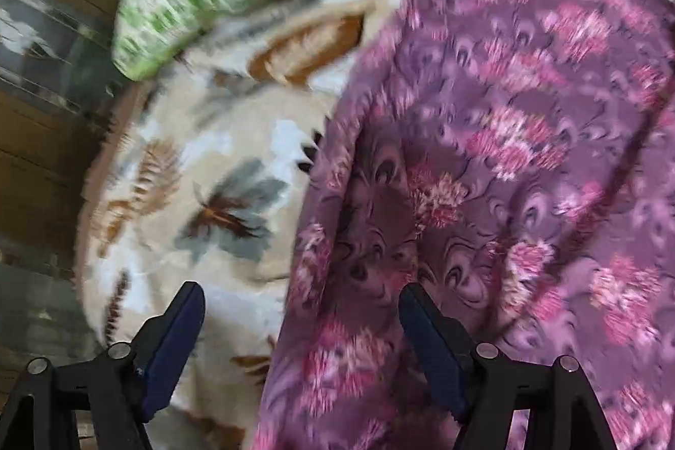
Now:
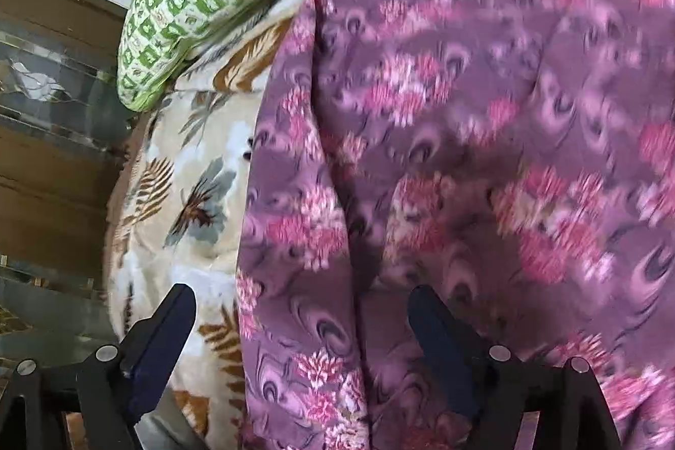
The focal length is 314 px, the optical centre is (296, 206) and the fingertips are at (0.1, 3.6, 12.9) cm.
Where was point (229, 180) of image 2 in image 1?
[276, 190]
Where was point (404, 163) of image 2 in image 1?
[514, 223]
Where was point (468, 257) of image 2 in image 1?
[574, 326]
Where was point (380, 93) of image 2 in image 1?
[485, 140]
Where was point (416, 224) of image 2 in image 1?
[530, 290]
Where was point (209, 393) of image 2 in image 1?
[244, 424]
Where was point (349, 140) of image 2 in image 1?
[446, 182]
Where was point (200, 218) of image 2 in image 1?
[233, 228]
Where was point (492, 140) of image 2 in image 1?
[592, 222]
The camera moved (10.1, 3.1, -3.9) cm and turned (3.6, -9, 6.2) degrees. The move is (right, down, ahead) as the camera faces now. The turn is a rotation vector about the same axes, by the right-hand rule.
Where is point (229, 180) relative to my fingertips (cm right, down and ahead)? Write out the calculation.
Match in image 1: (276, 190)
Lens distortion: small
Corrected for the turn = (276, 190) rotated by (-3.6, 9, -6.2) degrees = (325, 209)
Shift in x = 325 - 229 = 96 px
Pixels from centre = 325 - 296 = 29 px
Depth = (focal length * move right - pixels from centre * move ahead) / shift = (314 * 10.1 - 29 * (-3.9)) / 96 = (3171.4 - (-113.1)) / 96 = 3284.5 / 96 = 34.2 cm
Right of the camera = (x - centre x) * depth / focal length = (229 - 296) * 34.2 / 314 = -7.3 cm
Down from the camera = (y - centre y) * depth / focal length = (180 - 206) * 34.2 / 314 = -2.8 cm
From the fingertips = (right, down, depth) - fingertips = (-7.3, -2.8, 34.2) - (0.1, 3.6, 12.9) = (-7.4, -6.4, 21.3) cm
Between the fingers? no
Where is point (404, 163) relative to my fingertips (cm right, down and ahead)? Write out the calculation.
Match in image 1: (514, 223)
Lens distortion: too large to triangulate
Estimated depth ≈ 17.8 cm
Right of the camera ≈ 6.5 cm
Down from the camera ≈ -2.6 cm
From the fingertips = (right, down, depth) - fingertips = (6.5, -2.6, 17.8) - (0.1, 3.6, 12.9) = (6.4, -6.2, 4.9) cm
Between the fingers? no
